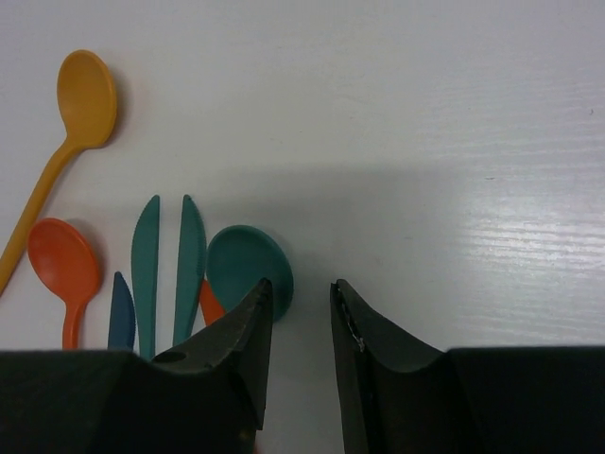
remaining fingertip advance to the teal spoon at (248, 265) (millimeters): 11
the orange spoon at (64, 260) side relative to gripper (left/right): left
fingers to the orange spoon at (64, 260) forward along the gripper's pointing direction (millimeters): 26
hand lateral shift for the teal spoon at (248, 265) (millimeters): 23 left
